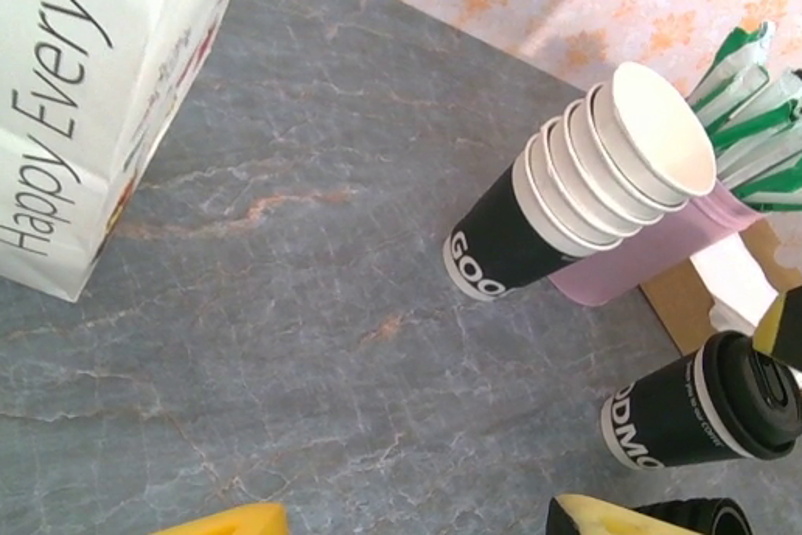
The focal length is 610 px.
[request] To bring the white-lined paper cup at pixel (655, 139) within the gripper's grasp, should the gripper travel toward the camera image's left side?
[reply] no
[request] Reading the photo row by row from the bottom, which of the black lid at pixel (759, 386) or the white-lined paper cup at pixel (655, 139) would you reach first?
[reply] the black lid
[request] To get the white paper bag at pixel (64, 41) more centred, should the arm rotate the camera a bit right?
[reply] no
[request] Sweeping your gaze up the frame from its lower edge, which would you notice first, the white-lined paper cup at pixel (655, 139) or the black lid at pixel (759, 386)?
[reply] the black lid
